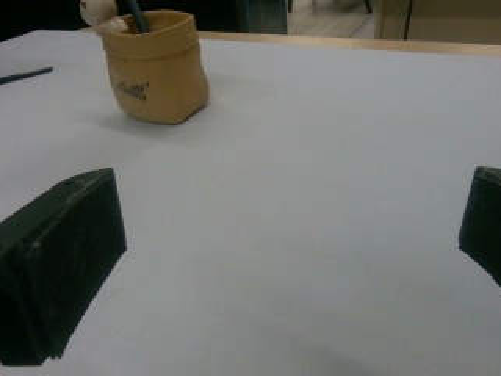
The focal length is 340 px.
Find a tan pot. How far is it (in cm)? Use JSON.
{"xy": [158, 79], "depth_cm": 27.0}
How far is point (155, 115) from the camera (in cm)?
29.0
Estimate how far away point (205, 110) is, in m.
0.313
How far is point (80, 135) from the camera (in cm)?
30.0
